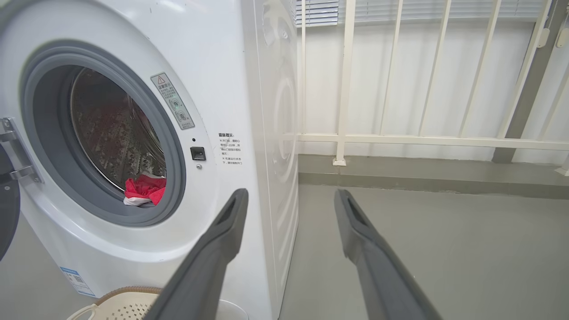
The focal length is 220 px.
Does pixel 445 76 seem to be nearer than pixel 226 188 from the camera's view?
No

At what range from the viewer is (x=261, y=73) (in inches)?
12.11

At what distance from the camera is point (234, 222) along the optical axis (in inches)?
3.40

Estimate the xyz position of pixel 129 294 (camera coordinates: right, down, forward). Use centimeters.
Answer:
(-36.5, 27.6, 50.2)

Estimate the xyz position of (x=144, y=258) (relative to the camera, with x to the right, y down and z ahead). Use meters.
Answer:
(-0.305, 0.178, 0.471)

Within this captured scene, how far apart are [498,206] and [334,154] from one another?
85.2cm

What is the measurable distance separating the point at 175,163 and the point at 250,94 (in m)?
0.18

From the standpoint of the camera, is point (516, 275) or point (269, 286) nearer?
point (269, 286)

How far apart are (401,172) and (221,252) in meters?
1.28

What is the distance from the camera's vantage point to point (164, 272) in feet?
1.54

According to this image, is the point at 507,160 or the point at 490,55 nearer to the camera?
the point at 490,55

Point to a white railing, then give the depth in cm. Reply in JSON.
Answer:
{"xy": [422, 140], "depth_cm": 116.0}

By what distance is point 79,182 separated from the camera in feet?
1.53

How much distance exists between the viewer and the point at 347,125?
4.339ft

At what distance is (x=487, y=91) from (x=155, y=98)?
1.45 meters

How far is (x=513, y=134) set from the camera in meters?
1.06

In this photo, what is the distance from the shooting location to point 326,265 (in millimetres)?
731

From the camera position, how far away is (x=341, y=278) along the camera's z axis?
683 millimetres
